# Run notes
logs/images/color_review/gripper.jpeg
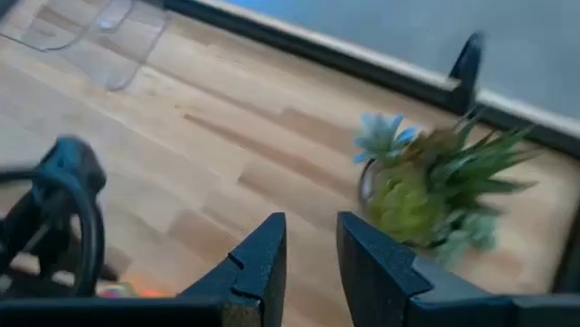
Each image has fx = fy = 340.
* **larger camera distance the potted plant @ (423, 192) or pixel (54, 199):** The potted plant @ (423, 192)
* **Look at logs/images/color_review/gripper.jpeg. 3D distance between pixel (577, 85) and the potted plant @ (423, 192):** 140.4 cm
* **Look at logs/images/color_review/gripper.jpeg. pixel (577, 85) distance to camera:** 127.7 cm
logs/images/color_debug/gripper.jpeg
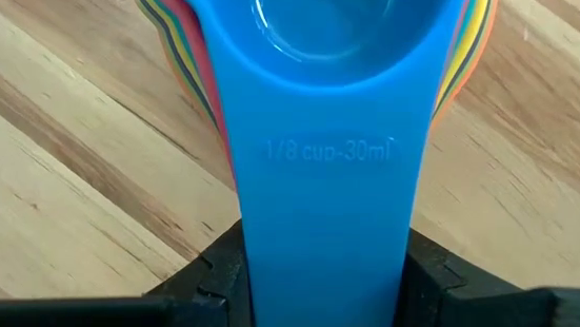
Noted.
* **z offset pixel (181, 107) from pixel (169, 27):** 7.8 cm
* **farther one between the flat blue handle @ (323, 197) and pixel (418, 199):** Pixel (418, 199)
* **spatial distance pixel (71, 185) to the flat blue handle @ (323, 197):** 15.6 cm
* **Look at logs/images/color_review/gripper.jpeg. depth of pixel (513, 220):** 35.2 cm
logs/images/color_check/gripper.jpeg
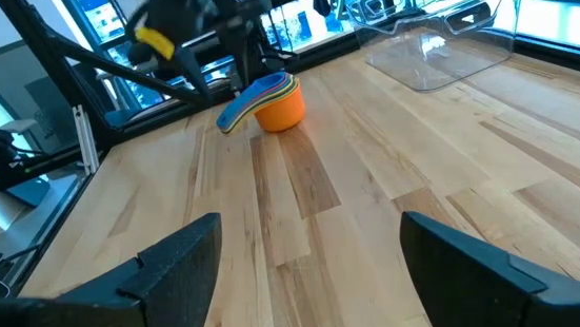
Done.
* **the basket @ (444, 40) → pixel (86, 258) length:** 54.9 cm
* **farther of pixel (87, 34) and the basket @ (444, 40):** Pixel (87, 34)
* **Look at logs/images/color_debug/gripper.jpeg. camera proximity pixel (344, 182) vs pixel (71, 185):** Pixel (344, 182)
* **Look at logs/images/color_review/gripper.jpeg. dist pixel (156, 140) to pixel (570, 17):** 170.0 cm
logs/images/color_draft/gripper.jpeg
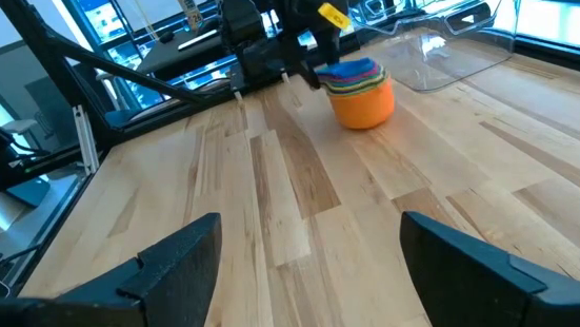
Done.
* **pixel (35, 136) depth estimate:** 175.4 cm
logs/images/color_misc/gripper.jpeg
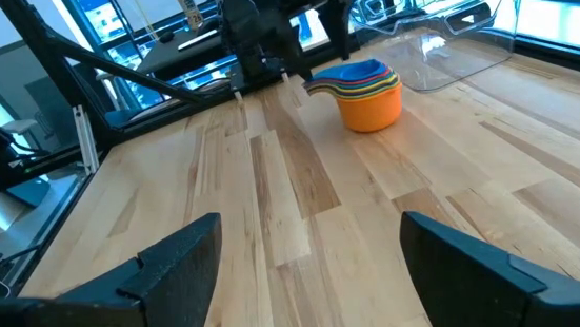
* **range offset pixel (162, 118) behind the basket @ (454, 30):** 28.7 cm
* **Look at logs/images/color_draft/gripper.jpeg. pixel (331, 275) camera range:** 28.5 cm
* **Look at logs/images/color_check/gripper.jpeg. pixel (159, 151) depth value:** 63.5 cm
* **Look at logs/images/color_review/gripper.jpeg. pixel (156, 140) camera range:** 44.0 cm
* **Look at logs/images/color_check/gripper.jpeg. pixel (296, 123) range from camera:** 53.1 cm
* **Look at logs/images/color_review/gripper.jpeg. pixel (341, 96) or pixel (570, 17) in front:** Pixel (341, 96)
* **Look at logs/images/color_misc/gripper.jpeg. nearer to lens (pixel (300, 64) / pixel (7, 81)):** Pixel (300, 64)
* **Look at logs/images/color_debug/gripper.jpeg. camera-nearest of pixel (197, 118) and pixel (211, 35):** Pixel (211, 35)
